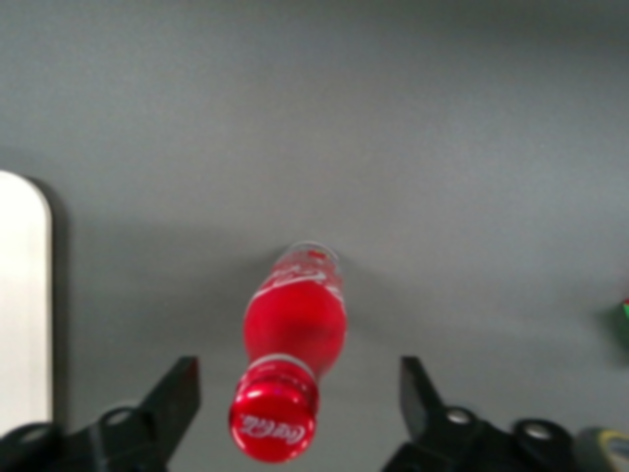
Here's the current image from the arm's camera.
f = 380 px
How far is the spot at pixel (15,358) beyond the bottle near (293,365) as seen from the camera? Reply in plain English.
Just about 161 millimetres.

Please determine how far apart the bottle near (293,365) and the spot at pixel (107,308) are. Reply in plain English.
It's about 224 millimetres.

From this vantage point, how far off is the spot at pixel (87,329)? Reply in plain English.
It's roughly 294 millimetres from the lens.

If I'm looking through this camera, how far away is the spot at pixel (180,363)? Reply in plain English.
136 millimetres or so.

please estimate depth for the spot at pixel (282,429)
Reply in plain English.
That's 121 millimetres.

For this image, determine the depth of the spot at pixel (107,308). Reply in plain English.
292 millimetres from the camera.

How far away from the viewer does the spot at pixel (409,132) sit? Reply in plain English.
The camera is 275 millimetres from the spot at pixel (409,132).

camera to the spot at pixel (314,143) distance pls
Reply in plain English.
Roughly 276 millimetres from the viewpoint.

